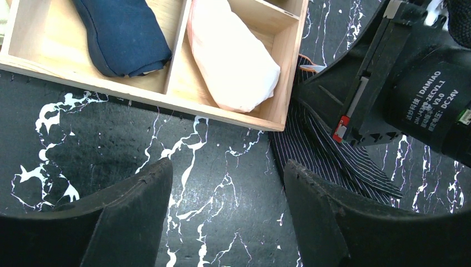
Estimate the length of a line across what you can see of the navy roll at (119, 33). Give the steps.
Actual size ≈ 6.0 cm
Edge pixels: (88, 44), (157, 22)
Size in the image = √((157 - 88)² + (44 - 22)²) = 72 px
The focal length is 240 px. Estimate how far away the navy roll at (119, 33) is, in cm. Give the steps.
Depth = focal length · actual size / size in the image = 240 · 6.0 / 72 = 20.0 cm
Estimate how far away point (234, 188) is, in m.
0.273
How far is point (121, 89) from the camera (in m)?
0.182
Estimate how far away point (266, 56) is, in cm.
23.8
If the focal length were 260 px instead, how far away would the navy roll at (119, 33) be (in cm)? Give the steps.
Depth = focal length · actual size / size in the image = 260 · 6.0 / 72 = 21.7 cm
